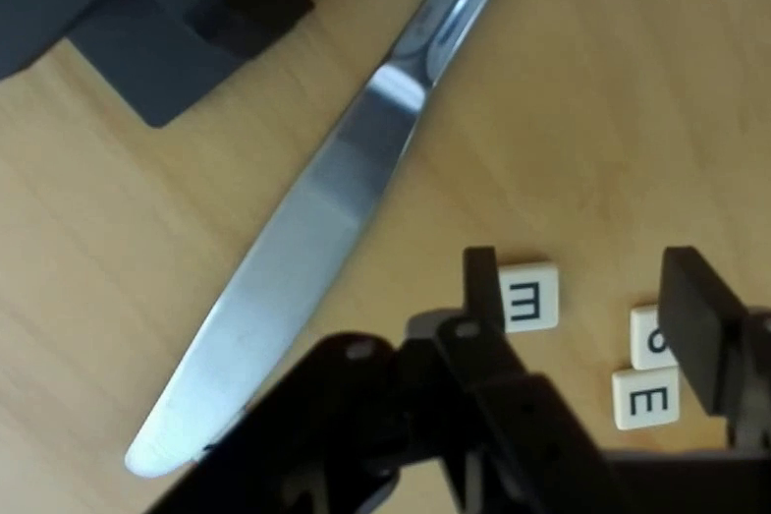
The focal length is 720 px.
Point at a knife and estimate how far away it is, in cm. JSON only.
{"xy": [290, 265], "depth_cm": 18.1}
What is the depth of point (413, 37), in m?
0.163
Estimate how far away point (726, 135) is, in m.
0.181
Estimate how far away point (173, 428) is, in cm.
19.5
